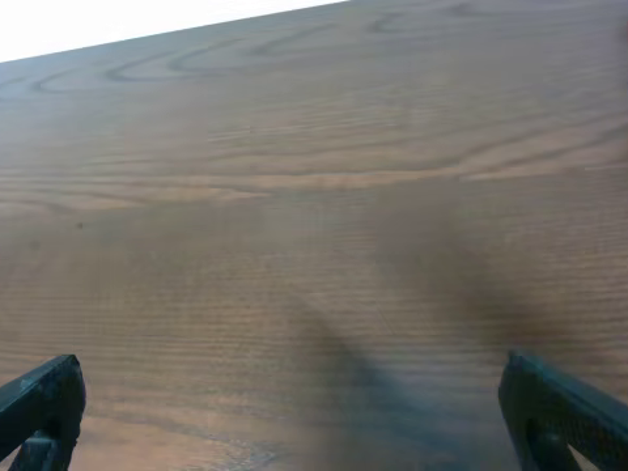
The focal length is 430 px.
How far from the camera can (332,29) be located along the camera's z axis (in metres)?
0.488

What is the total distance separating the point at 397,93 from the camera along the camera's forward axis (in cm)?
38.1

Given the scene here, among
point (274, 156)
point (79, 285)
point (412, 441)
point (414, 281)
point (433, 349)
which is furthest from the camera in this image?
point (274, 156)

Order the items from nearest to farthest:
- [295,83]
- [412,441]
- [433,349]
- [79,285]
[412,441] → [433,349] → [79,285] → [295,83]

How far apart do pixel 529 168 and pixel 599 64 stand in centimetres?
14.4

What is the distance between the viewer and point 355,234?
0.284 metres

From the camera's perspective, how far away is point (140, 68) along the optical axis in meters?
0.510

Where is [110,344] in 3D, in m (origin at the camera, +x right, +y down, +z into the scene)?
(-0.127, 0.068, 0.257)

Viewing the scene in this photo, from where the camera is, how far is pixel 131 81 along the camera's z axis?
49.0cm

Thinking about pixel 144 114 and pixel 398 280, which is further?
pixel 144 114

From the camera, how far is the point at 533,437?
87 millimetres

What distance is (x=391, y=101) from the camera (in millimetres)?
375

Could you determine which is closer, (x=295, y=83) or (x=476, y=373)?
(x=476, y=373)

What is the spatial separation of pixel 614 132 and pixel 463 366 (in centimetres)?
21.3

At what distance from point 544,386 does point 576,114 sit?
31.0 centimetres

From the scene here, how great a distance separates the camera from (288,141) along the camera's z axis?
14.23 inches

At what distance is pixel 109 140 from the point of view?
1.353ft

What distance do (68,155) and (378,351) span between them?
1.188 ft

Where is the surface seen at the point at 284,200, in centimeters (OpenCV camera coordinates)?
(-2.2, -2.6, 31.5)

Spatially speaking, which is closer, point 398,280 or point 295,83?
point 398,280

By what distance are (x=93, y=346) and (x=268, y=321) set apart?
11.3 centimetres

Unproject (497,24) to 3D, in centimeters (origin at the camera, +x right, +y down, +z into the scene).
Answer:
(18.3, -21.1, 43.2)

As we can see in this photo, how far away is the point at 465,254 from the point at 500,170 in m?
0.079
